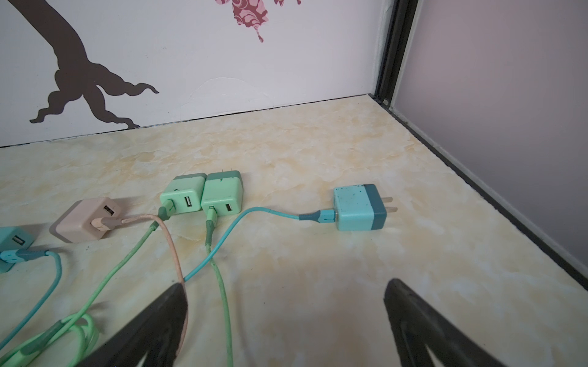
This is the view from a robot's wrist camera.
The fingertips would draw level with the teal plug @ (359, 208) after a forward move of 10.3 centimetres.
The fingertips would draw level with the beige plug @ (86, 219) after a forward move of 10.8 centimetres.
Relative to my fingers, the teal plug @ (359, 208) is on my right.
To line up with the beige plug @ (86, 219), the gripper must shift left.
